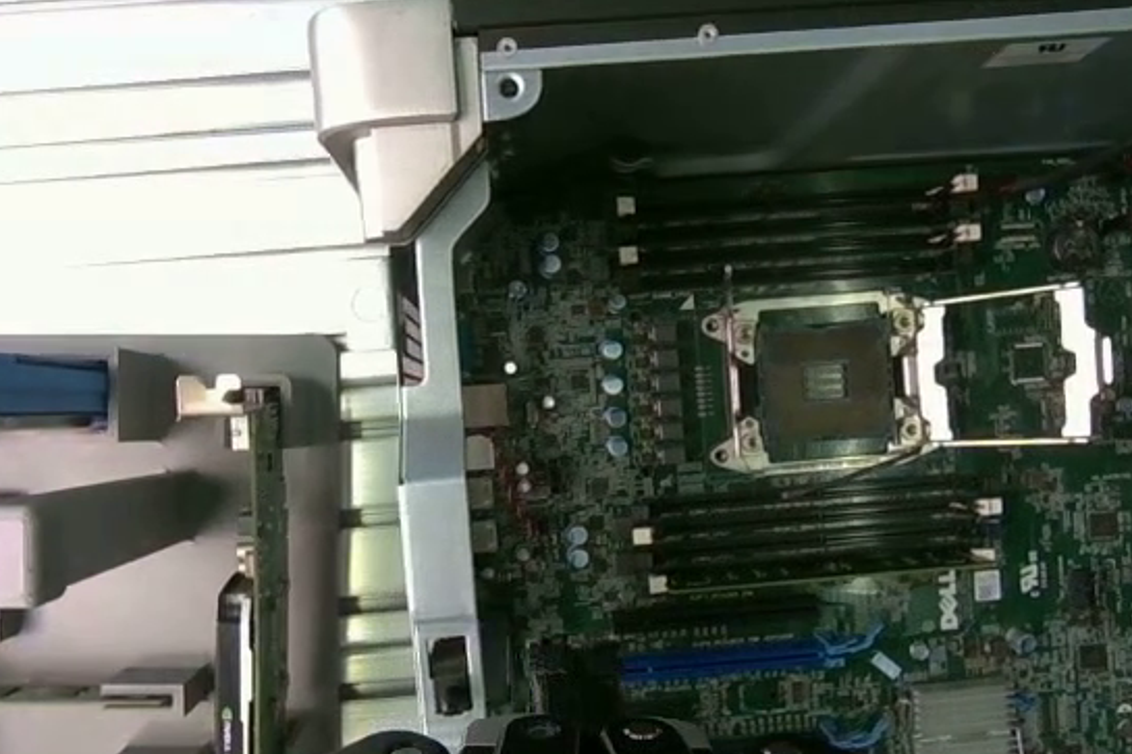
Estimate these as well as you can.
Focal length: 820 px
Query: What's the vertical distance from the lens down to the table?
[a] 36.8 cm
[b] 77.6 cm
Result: a
